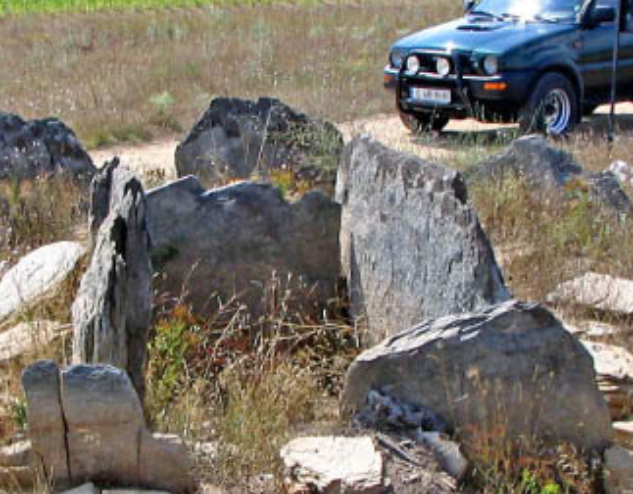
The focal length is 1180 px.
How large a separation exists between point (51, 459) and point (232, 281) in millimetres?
2352

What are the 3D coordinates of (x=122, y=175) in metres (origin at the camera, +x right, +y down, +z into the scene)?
(-1.03, -0.38, 6.30)

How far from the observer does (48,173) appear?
28.0 feet

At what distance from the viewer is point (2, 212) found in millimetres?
7959

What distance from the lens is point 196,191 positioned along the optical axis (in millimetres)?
6765

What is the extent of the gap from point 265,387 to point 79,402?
1.07 metres

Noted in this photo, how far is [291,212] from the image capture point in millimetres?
6907

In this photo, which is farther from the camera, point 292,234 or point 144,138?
point 144,138

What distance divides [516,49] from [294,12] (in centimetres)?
1138

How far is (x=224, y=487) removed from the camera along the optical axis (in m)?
4.60

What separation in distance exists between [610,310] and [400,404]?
1.90m

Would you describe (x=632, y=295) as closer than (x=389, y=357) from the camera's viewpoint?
No

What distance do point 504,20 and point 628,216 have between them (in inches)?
237

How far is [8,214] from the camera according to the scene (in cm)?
792

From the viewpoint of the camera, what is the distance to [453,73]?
12906mm

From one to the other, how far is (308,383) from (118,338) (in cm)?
96

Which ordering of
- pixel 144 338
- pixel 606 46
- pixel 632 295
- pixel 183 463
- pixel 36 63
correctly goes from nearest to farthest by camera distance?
pixel 183 463
pixel 144 338
pixel 632 295
pixel 606 46
pixel 36 63

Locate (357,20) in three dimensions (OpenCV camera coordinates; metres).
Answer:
(0.75, -4.18, 22.20)

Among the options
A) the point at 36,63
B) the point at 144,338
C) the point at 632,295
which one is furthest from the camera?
the point at 36,63

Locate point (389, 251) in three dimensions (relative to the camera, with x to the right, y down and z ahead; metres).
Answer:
(0.38, 0.03, 6.28)

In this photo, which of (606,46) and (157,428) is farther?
(606,46)

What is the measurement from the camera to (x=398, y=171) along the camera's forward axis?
246 inches

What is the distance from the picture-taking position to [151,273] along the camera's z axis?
6.00 meters
